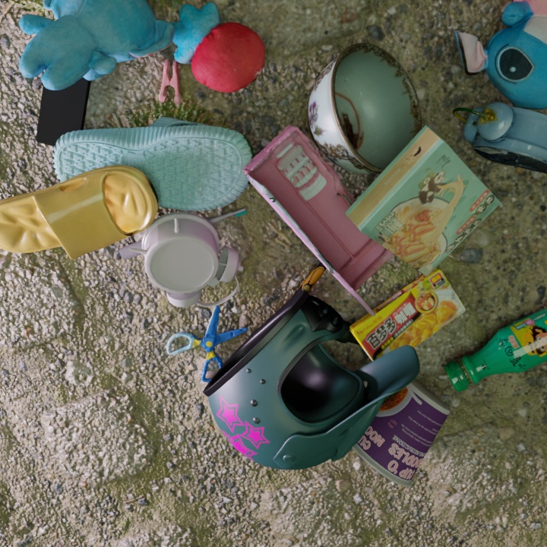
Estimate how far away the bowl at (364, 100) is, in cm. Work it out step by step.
Edge pixels: (404, 69), (322, 152)
Physical size ~ 14.6 cm
Apparent size = sqrt((404 - 322)**2 + (152 - 69)**2) = 117 px
Focal length ~ 700 px
Distance from the camera = focal length * physical size / apparent size = 700 * 14.6 / 117 = 87.4 cm
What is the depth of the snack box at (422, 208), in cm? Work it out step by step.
Edge pixels: (373, 240), (458, 155)
Physical size ~ 15.3 cm
Apparent size = sqrt((458 - 373)**2 + (240 - 155)**2) = 120 px
Distance from the camera = focal length * physical size / apparent size = 700 * 15.3 / 120 = 89.2 cm
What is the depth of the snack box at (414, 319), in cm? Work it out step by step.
Edge pixels: (363, 350), (452, 287)
Physical size ~ 15.4 cm
Apparent size = sqrt((452 - 363)**2 + (350 - 287)**2) = 109 px
Distance from the camera = focal length * physical size / apparent size = 700 * 15.4 / 109 = 98.9 cm
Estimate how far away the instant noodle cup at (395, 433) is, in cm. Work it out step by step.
Edge pixels: (430, 392), (377, 471)
Physical size ~ 13.8 cm
Apparent size = sqrt((430 - 377)**2 + (471 - 392)**2) = 95 px
Distance from the camera = focal length * physical size / apparent size = 700 * 13.8 / 95 = 101.7 cm
